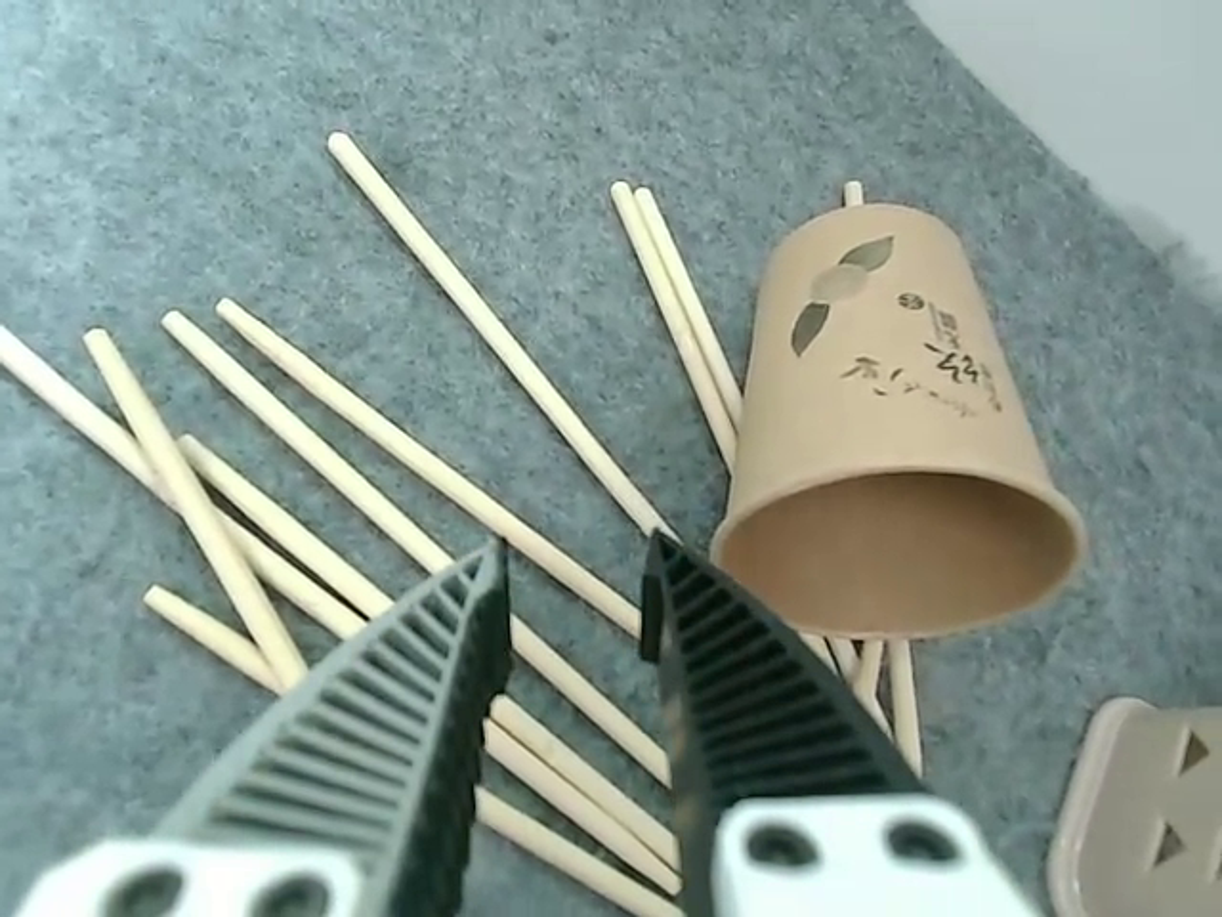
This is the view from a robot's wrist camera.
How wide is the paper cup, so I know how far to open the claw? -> 2.4 inches
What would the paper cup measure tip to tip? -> 4.0 inches
